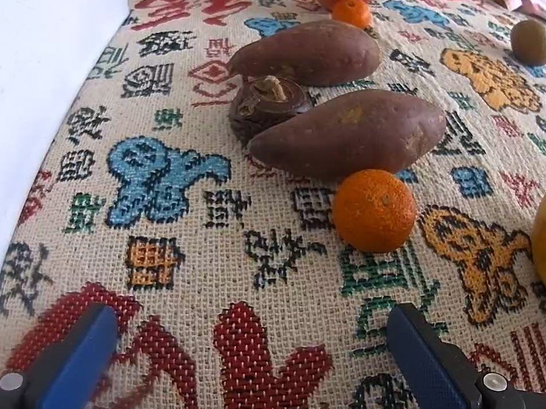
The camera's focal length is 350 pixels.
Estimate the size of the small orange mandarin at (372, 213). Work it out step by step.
True size ≈ 3.1 cm
Edges: (355, 248), (392, 174)
Apparent size = √((392 − 355)² + (248 − 174)²) = 83 px
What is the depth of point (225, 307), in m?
0.119
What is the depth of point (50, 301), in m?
0.120
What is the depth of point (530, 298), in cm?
11.2
